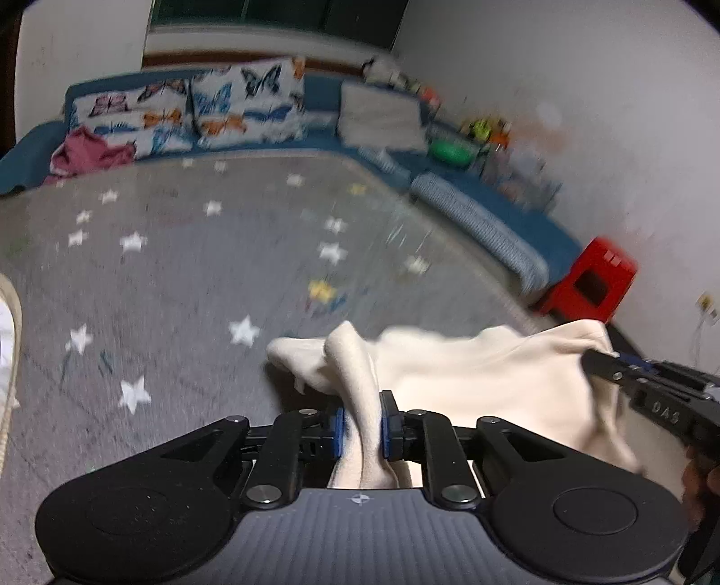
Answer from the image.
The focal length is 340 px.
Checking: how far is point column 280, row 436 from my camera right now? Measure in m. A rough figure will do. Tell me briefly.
From the viewpoint of this photo, point column 280, row 436 is 0.09m away.
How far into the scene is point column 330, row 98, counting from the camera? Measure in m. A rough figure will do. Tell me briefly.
In camera coordinates, point column 330, row 98 has a depth of 1.66m.
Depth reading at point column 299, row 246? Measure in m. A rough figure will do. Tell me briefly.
From where the picture was taken, point column 299, row 246 is about 0.31m away.
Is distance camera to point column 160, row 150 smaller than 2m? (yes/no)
Yes
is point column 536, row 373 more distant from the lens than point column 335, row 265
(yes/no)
No
